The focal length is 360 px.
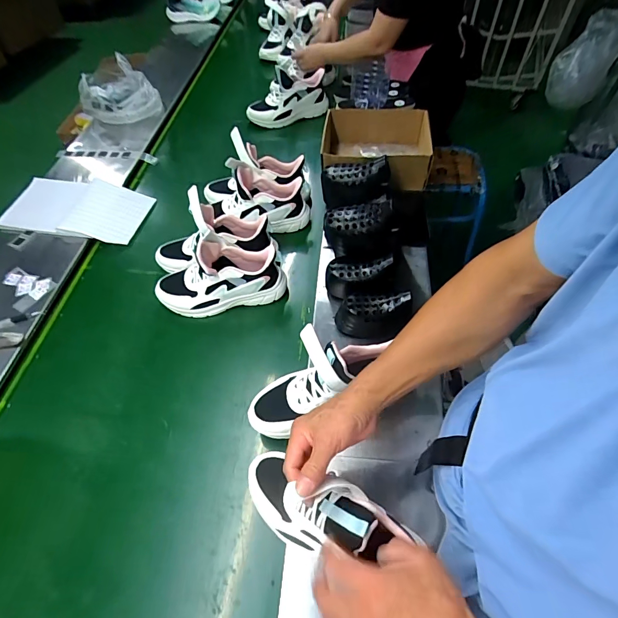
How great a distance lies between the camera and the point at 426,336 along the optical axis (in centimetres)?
40.9

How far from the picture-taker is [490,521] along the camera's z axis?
1.043 feet

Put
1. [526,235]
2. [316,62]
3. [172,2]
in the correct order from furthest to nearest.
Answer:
1. [172,2]
2. [316,62]
3. [526,235]

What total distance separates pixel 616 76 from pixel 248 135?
1770mm

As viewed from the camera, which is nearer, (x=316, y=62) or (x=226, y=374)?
(x=226, y=374)

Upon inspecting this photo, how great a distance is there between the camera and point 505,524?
0.992ft

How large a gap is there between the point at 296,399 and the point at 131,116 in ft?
3.65

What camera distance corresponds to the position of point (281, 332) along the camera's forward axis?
75.1 centimetres

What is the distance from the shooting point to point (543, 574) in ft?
0.89

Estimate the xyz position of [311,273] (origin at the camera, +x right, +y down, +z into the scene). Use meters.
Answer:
(0.007, -0.101, 1.032)

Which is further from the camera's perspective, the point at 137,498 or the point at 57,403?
the point at 57,403

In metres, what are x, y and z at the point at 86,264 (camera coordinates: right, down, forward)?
(-0.522, -0.104, 0.854)

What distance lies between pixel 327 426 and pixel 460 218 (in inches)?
41.73

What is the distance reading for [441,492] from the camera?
0.46 metres

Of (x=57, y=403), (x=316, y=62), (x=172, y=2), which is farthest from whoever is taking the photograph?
(x=172, y=2)

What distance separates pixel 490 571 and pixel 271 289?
22.61 inches

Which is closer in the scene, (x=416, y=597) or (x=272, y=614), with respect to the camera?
(x=416, y=597)

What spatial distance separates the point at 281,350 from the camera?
2.377ft

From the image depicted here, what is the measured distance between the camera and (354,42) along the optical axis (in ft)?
3.38

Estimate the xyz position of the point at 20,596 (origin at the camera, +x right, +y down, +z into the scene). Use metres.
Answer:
(-0.411, 0.408, 0.518)

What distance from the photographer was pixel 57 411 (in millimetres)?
665

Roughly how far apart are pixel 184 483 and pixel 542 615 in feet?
1.63

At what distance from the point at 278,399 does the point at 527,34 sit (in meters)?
2.55
